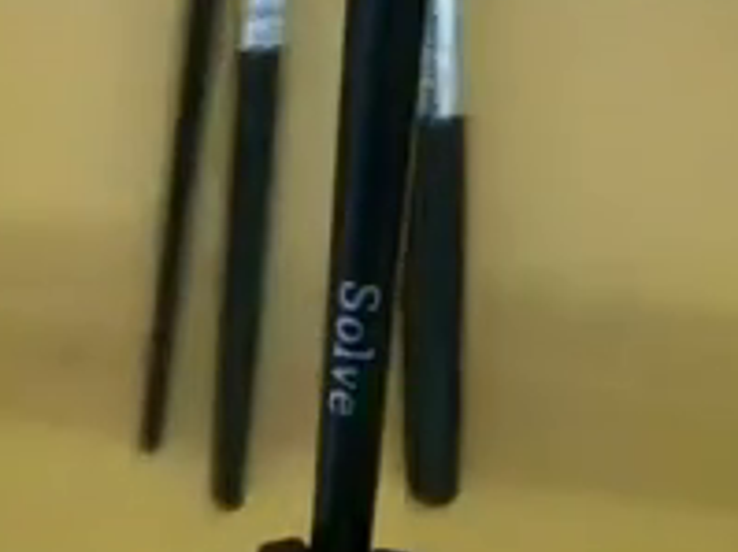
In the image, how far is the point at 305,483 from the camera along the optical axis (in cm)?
22.2

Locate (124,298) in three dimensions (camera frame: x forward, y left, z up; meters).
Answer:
(0.213, 0.044, -0.004)

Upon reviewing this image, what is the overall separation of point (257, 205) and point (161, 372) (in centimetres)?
3.5

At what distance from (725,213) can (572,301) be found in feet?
0.093

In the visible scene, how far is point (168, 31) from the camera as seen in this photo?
0.201 meters

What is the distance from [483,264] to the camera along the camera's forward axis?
212mm

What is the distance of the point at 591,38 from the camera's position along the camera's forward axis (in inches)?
7.98

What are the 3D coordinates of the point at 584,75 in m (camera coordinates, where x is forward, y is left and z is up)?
(0.204, -0.034, 0.032)

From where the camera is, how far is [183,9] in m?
0.200

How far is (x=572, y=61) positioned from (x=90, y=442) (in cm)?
10.8

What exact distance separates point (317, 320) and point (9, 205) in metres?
0.058

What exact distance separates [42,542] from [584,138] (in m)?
0.124

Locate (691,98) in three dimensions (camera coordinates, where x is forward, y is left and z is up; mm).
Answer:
(205, -51, 28)

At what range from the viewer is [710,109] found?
20.6 cm

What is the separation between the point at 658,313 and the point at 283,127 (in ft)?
0.235

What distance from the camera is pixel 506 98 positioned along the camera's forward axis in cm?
20.5

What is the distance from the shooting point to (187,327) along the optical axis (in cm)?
21.4

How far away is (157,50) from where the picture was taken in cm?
20.2
